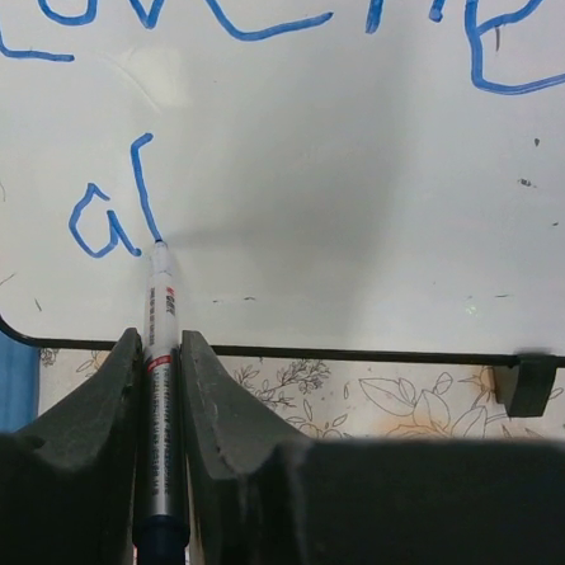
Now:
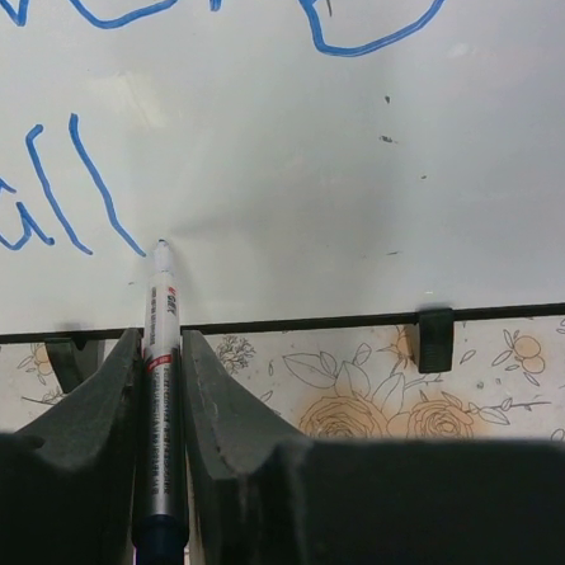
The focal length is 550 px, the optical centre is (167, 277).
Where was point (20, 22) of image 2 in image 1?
[149, 24]
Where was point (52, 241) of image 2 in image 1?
[139, 252]
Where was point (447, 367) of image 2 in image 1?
[541, 412]
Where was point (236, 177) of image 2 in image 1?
[354, 205]
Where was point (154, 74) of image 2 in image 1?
[287, 92]
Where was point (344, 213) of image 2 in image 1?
[461, 250]
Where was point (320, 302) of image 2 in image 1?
[414, 335]
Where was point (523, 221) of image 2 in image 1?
out of view
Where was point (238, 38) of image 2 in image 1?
[388, 63]
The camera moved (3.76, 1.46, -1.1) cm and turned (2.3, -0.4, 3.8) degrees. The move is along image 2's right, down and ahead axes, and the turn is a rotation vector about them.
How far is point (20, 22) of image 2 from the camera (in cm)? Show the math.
Same point in image 1: (149, 24)
Lens distortion: small
Without the rotation = (149, 24) rotated by (-2.3, 0.4, -3.8) degrees = (137, 52)
Shift in x = 137 − 20 = 117 px
Pixels from centre = 137 − 167 = -30 px
Depth = (focal length × move right − pixels from centre × move ahead) / shift = (550 × 3.76 − (-30) × (-1.1)) / 117 = (2068 − 33) / 117 = 2035 / 117 = 17.4 cm
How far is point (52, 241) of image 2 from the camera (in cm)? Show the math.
Same point in image 1: (139, 252)
Lens distortion: small
Without the rotation = (139, 252) rotated by (-2.3, 0.4, -3.8) degrees = (142, 276)
Shift in x = 142 − 52 = 90 px
Pixels from centre = 142 − 167 = -25 px
Depth = (focal length × move right − pixels from centre × move ahead) / shift = (550 × 3.76 − (-25) × (-1.1)) / 90 = (2068 − 27.5) / 90 = 2040.5 / 90 = 22.7 cm
